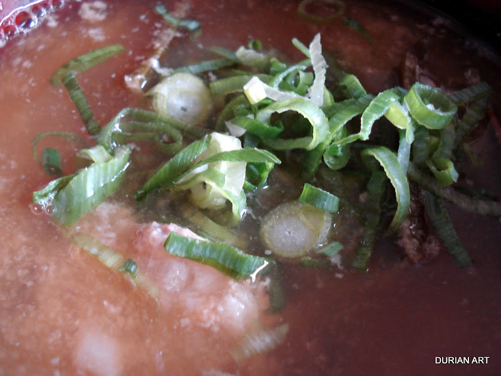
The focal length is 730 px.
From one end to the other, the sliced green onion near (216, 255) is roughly 2 centimetres.
